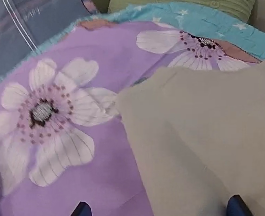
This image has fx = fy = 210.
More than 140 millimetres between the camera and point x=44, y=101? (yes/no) Yes
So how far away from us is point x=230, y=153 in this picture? Its depth is about 129 millimetres.
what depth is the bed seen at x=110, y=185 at It's 172 millimetres away.
